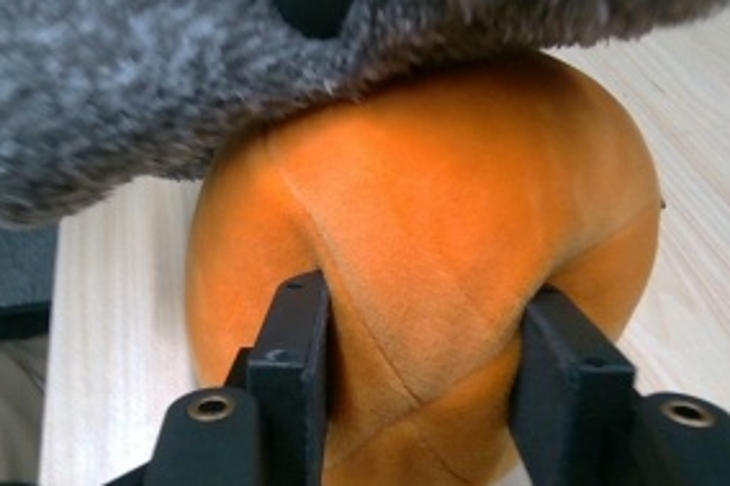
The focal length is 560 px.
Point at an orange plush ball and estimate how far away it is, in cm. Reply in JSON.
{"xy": [461, 191], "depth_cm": 8.2}
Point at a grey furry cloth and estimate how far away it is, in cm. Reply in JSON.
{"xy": [129, 63], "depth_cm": 10.5}
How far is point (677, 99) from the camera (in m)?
0.34
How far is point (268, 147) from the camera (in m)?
0.11
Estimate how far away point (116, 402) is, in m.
0.20
